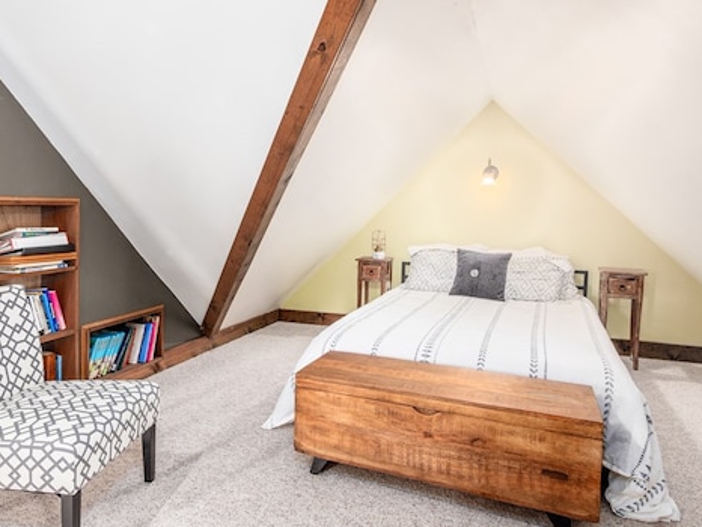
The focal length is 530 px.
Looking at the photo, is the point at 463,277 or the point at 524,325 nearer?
the point at 524,325

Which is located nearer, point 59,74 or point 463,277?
point 59,74

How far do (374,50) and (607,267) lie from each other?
2.81 metres

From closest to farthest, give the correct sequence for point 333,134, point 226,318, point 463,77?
point 333,134 → point 463,77 → point 226,318

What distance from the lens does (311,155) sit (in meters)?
2.83

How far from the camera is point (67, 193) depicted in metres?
2.78

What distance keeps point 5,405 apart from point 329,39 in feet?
6.03

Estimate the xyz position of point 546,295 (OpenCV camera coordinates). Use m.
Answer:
(1.33, 0.21, 3.75)

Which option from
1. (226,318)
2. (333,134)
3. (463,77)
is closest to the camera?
(333,134)

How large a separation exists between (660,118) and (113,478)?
107 inches

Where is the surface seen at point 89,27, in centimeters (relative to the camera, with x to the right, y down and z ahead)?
(-108, -97, 203)

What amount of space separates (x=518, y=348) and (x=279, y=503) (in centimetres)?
122

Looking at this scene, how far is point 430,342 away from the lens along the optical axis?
2522mm

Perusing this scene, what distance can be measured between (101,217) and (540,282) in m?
2.93

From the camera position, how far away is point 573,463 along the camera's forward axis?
1.84 meters

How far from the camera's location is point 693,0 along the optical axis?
4.90 ft

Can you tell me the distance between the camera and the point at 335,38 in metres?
2.08

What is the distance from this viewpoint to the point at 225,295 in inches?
142

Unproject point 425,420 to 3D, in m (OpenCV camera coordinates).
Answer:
(0.27, 0.57, 2.01)

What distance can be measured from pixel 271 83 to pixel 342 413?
56.6 inches

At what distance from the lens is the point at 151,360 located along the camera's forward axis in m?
3.47

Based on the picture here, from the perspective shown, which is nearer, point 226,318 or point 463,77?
point 463,77

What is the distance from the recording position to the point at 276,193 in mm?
2798
